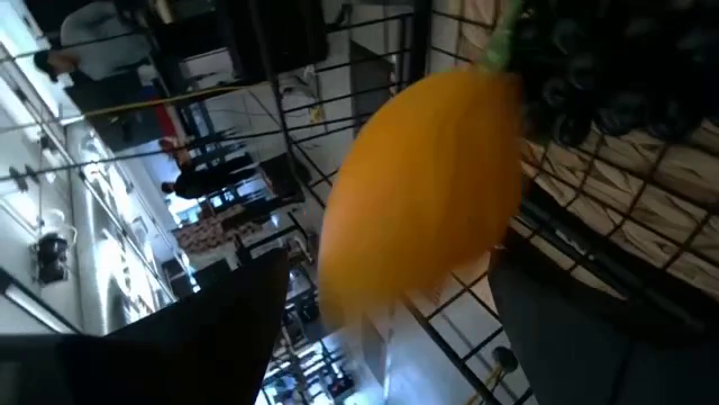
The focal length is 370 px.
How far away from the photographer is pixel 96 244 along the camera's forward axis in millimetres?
4128

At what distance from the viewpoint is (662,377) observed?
54 mm

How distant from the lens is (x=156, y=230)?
15.213 feet

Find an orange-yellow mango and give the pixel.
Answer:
[427,192]

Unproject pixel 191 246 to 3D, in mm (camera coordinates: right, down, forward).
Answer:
(-2007, 486, 4267)

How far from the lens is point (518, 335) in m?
0.091

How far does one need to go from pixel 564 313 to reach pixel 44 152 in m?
4.658

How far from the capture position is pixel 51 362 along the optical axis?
33mm

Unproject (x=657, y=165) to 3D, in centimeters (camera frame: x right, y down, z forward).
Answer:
(14.8, -2.0, 18.0)

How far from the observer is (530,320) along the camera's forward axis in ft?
0.282

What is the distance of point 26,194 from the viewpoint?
324.3 centimetres

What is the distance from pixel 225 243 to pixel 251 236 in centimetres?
31.5

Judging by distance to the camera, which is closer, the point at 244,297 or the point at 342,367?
the point at 244,297

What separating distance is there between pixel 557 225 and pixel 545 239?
19 mm

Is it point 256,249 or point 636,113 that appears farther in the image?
point 256,249

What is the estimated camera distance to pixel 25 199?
3220 mm

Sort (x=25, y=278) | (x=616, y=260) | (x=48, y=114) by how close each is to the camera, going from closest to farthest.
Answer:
(x=616, y=260) < (x=25, y=278) < (x=48, y=114)

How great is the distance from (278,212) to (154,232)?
170.9 centimetres
